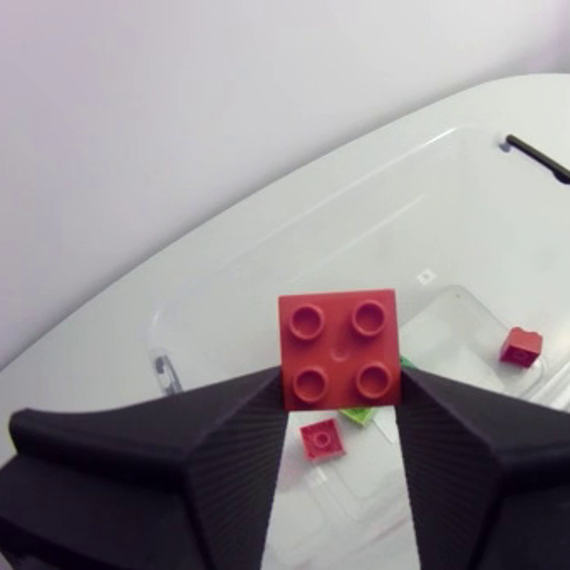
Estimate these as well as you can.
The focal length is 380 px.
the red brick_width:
32 millimeters
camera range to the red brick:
101 millimeters
